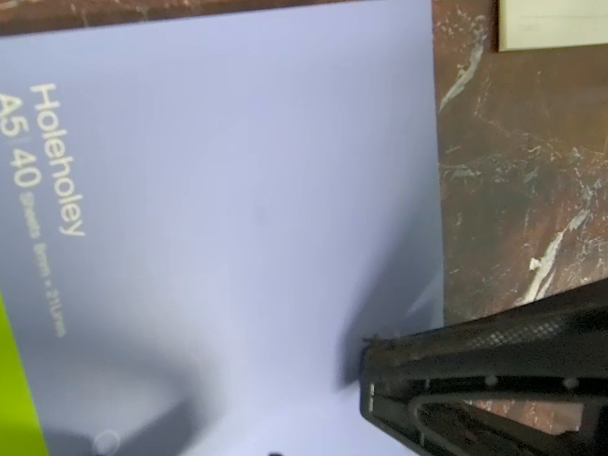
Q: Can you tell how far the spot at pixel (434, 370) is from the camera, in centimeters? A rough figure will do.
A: Approx. 13 cm
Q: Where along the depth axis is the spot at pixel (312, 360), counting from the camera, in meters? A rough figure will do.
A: Approx. 0.14 m
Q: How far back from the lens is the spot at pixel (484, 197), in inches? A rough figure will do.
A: Approx. 8 in
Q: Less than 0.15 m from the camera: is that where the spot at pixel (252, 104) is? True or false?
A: True
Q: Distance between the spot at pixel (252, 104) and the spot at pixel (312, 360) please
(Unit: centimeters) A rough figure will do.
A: Approx. 7 cm
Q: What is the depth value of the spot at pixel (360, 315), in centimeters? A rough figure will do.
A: Approx. 15 cm
